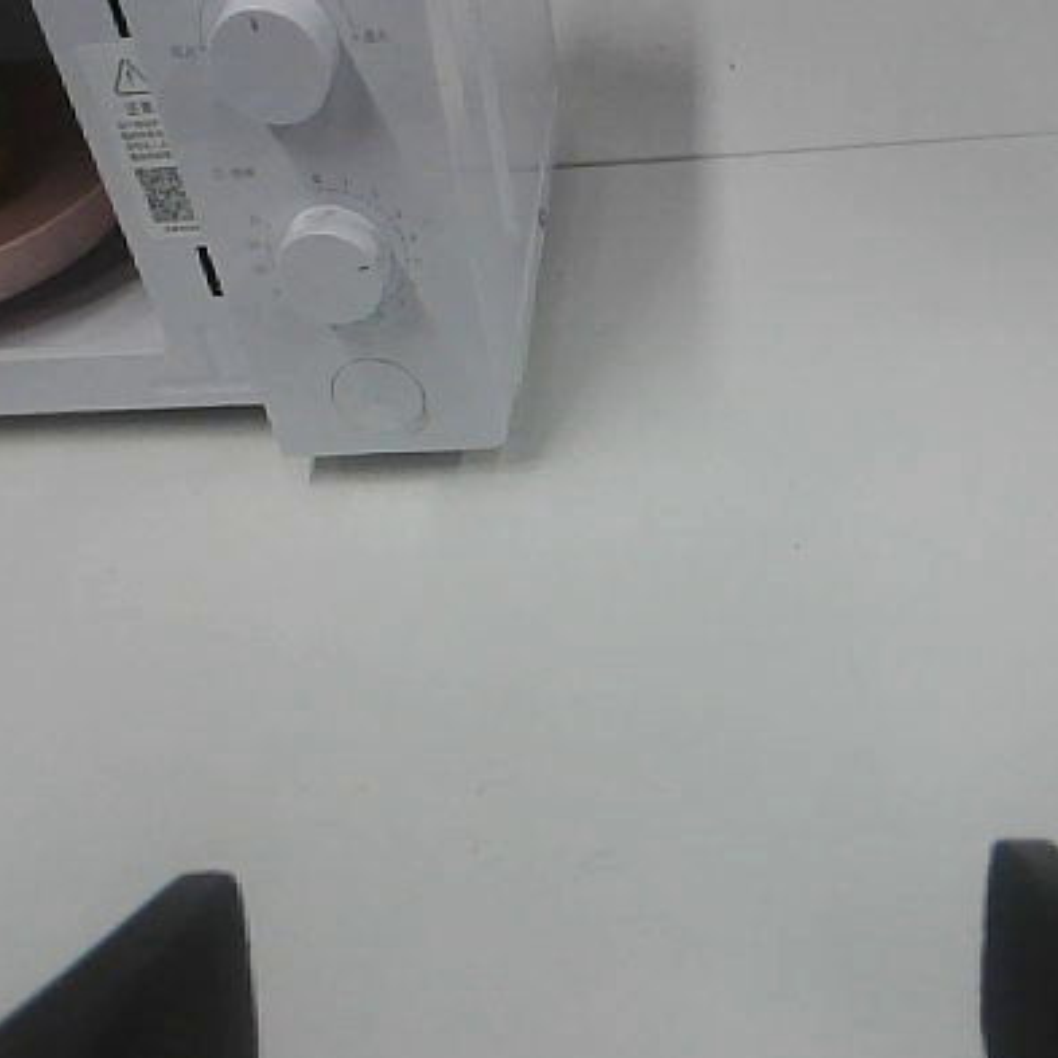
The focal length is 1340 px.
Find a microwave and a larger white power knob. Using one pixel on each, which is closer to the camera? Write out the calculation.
Microwave: at (275, 208), depth ≈ 45.5 cm
Larger white power knob: at (275, 52), depth ≈ 40.2 cm
Comparison: 40.2 < 45.5
Answer: larger white power knob
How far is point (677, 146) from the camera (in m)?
0.708
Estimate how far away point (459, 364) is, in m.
0.501
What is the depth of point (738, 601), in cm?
48.6
